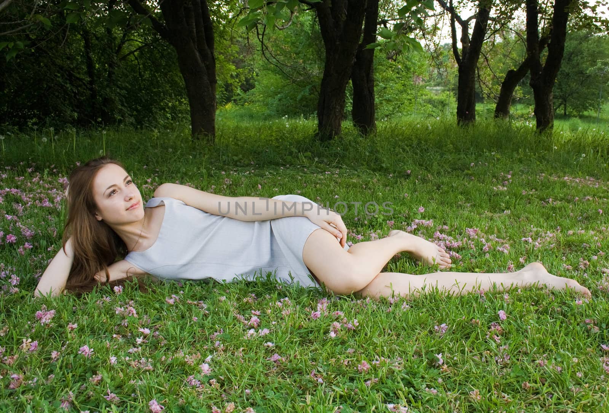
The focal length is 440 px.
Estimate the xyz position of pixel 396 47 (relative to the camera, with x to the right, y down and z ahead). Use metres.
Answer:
(0.76, -1.32, 3.67)

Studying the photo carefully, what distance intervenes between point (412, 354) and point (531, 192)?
387cm

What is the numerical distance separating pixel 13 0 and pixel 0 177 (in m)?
2.50

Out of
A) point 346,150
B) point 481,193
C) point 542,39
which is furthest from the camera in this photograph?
point 542,39

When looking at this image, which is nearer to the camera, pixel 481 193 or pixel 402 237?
pixel 402 237

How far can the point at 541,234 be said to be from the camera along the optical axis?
12.2 ft

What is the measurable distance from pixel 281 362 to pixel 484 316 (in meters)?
1.11

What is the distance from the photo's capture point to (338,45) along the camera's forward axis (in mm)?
7477

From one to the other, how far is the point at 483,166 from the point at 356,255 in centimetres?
454

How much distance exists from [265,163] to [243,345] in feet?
16.0

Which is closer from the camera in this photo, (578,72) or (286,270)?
(286,270)

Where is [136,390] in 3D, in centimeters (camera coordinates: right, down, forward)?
(-69, 76, 183)

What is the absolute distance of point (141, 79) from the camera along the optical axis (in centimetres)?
1264

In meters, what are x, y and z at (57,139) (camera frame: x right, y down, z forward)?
(-4.12, -1.12, 7.38)

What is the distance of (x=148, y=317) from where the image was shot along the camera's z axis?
2.41 metres

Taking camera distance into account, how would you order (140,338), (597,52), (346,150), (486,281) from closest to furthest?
(140,338)
(486,281)
(346,150)
(597,52)

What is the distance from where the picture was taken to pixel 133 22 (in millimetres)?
5168

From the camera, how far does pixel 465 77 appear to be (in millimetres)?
10578

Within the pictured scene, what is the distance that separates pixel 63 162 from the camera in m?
6.04

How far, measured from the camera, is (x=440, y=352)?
205 centimetres

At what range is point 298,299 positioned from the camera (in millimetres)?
2594

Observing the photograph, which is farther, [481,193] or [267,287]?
[481,193]

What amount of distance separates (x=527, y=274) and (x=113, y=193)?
8.36 feet
